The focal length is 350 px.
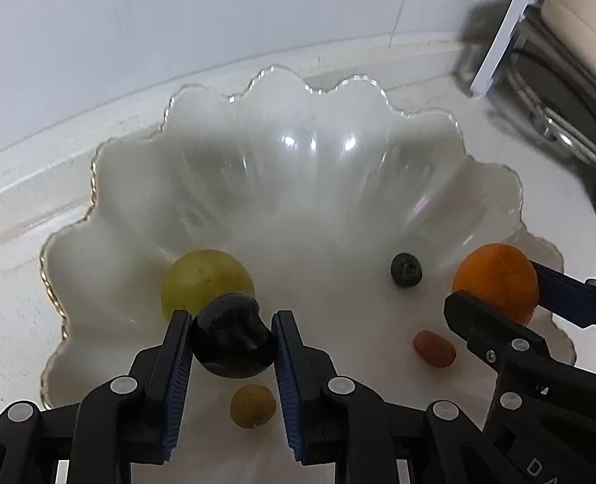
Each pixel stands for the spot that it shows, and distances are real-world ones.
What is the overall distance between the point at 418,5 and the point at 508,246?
0.880ft

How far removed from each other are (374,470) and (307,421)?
0.072ft

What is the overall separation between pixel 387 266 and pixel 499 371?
0.411ft

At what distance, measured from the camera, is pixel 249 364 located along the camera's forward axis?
0.10 meters

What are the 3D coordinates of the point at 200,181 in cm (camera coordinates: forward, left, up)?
(20.2, 5.8, 3.6)

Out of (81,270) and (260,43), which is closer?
(81,270)

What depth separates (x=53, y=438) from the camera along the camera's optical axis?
55 millimetres

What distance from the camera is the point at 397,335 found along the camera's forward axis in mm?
202

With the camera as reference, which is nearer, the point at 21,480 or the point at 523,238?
the point at 21,480

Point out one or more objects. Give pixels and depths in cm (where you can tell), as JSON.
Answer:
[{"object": "scalloped glass bowl", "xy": [293, 118]}, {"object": "dark blueberry", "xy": [407, 269], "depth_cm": 21.2}, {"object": "reddish date", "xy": [435, 348], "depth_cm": 19.1}, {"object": "green round fruit", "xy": [208, 280], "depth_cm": 15.5}, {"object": "small black fruit", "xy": [233, 343], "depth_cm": 10.3}, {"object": "small tan fruit", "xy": [251, 405], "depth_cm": 15.4}]

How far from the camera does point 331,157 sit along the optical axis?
23.4 centimetres

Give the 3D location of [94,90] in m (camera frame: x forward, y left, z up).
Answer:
(0.172, 0.120, 0.094)

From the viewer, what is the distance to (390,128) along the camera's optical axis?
0.23 metres

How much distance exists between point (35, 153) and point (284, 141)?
0.17 meters

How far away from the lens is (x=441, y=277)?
222 mm

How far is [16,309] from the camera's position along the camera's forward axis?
16.9 cm

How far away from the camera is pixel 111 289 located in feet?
0.50

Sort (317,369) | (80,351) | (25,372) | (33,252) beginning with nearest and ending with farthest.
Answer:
1. (317,369)
2. (80,351)
3. (25,372)
4. (33,252)
